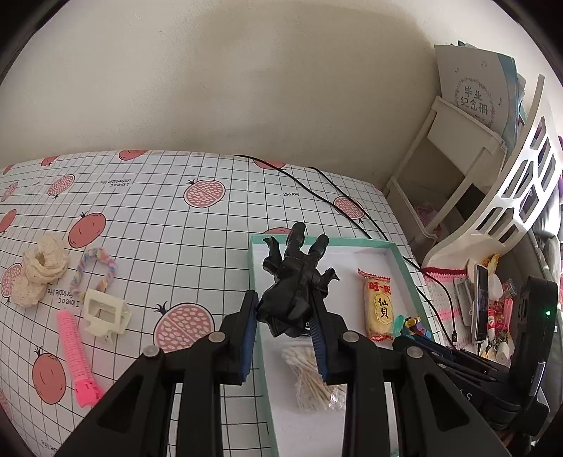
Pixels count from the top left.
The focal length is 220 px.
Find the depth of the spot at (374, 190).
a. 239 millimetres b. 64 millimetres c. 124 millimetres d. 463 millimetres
d

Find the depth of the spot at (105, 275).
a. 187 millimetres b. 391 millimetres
a

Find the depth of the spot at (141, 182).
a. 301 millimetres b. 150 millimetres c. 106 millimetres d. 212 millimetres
a

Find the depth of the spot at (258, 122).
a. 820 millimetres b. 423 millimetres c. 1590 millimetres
b

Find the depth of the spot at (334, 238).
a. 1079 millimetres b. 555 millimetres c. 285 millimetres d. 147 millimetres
c

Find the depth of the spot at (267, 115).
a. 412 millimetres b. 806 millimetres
a

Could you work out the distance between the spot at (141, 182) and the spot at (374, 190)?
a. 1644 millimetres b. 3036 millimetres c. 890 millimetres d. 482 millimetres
d

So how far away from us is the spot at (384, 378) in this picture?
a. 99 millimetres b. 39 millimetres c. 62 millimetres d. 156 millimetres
c

